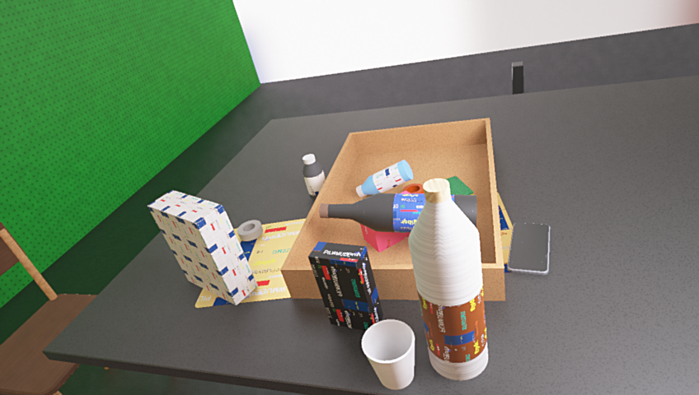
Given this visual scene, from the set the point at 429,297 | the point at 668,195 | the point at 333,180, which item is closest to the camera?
the point at 429,297

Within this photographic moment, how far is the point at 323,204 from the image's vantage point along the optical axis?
874 mm

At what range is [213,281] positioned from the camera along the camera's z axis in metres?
0.882

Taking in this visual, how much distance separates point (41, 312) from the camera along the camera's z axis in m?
1.772

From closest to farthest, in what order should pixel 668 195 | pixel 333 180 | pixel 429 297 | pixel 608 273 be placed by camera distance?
pixel 429 297
pixel 608 273
pixel 668 195
pixel 333 180

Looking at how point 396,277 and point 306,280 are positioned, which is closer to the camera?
point 396,277

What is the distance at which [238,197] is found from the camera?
49.99 inches

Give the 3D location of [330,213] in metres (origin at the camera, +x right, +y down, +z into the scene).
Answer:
(-0.038, 0.032, 0.865)

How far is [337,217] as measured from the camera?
867 millimetres

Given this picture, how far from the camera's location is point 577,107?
4.238ft

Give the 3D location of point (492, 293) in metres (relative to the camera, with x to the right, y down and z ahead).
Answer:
(0.243, 0.163, 0.739)

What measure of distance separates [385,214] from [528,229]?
298 millimetres

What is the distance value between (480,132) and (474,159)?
0.093 m

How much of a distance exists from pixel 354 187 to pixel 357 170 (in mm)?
91

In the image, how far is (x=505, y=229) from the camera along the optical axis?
89.7cm

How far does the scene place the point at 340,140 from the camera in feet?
4.795

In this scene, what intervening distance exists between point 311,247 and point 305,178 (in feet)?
0.827

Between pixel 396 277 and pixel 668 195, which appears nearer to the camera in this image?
pixel 396 277

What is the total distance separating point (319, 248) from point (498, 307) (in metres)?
0.317

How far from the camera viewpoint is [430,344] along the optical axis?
63.0cm

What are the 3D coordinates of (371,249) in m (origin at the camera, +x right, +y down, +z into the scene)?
(0.047, 0.112, 0.931)

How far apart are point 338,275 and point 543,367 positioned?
0.328 m
